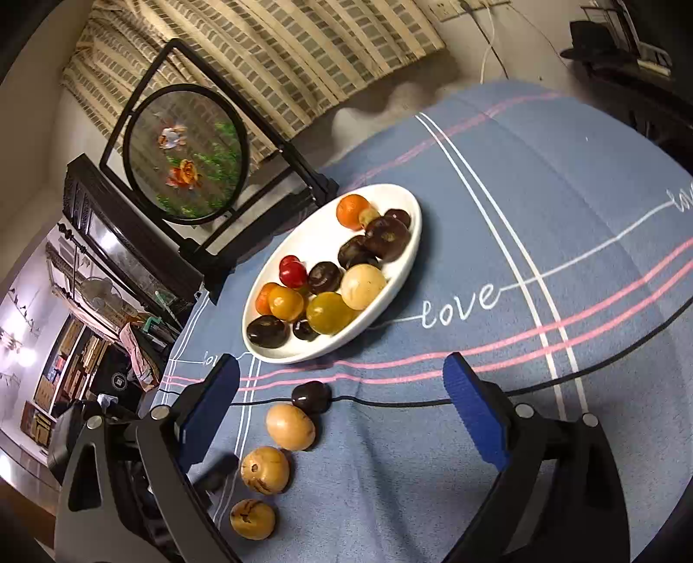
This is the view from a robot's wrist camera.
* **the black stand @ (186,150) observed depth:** 0.390 m
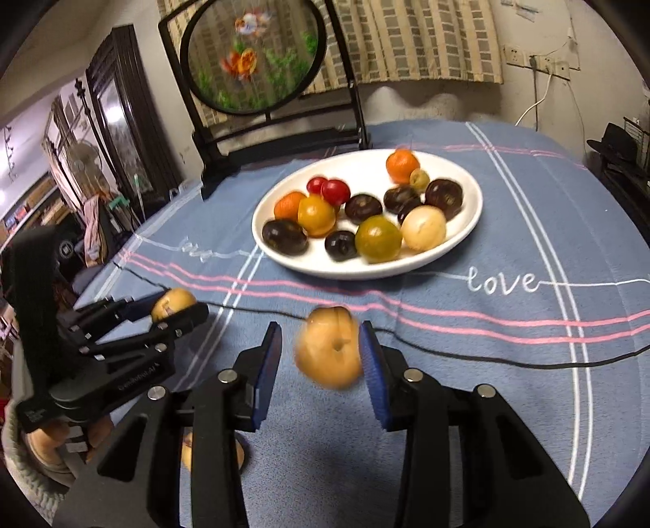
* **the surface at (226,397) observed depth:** 0.068 m
